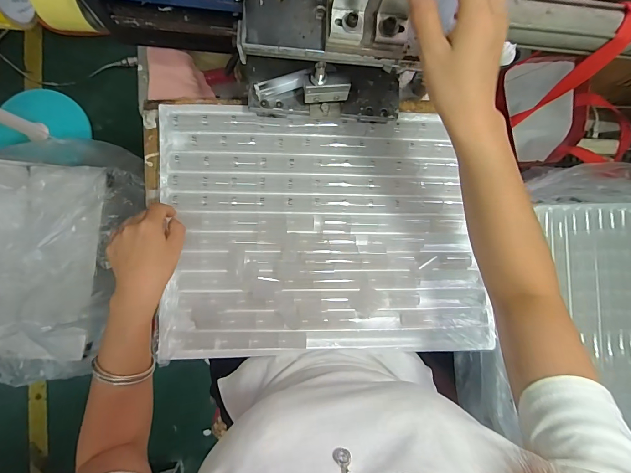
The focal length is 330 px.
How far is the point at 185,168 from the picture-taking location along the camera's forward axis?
0.432m

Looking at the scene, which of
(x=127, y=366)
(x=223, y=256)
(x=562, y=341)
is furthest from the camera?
(x=223, y=256)

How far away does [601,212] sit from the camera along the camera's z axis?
617mm

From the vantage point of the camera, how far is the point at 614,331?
0.611 metres

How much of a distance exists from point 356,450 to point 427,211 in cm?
34.1

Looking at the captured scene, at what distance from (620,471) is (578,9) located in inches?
19.25

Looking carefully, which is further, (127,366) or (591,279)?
(591,279)

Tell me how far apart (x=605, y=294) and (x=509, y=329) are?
473 mm

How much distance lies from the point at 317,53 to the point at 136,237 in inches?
10.64

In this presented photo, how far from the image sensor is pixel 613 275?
60.1cm

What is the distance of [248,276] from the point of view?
438 mm

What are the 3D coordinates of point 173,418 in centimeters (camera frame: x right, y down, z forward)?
(-45.4, 58.2, 104.6)

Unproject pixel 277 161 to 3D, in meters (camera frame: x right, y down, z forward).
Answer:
(-0.051, -0.103, 0.446)

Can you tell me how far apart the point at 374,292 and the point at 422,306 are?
0.072m

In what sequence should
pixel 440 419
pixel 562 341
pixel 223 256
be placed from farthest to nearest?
pixel 223 256, pixel 562 341, pixel 440 419

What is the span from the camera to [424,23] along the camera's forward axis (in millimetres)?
248

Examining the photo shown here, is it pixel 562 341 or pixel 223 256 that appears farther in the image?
pixel 223 256

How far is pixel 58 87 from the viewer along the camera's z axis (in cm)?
103.7

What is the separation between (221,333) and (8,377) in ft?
1.890

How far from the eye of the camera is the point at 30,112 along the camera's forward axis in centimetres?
101.7

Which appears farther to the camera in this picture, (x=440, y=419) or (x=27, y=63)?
(x=27, y=63)

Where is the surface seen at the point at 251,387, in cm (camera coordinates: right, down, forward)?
(-8.4, 20.0, 43.4)

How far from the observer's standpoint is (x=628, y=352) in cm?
61.5
